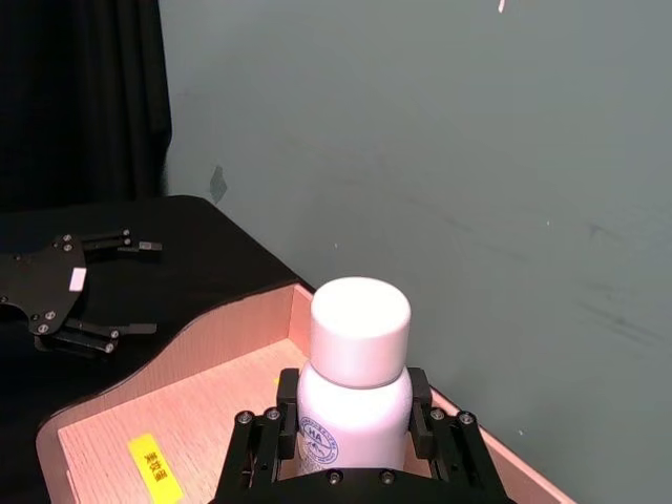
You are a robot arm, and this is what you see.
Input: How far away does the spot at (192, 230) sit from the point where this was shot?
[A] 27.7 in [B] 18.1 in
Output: A
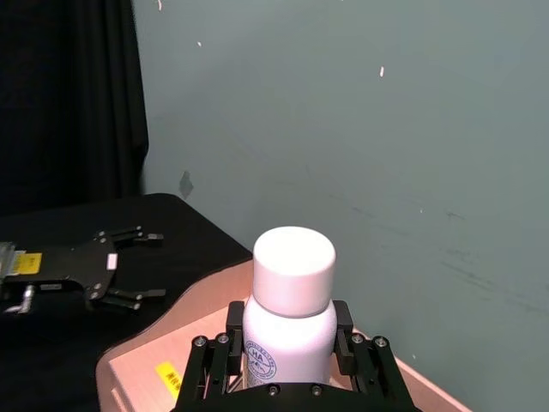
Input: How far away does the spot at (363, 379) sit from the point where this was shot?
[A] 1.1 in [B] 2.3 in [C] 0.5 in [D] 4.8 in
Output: D
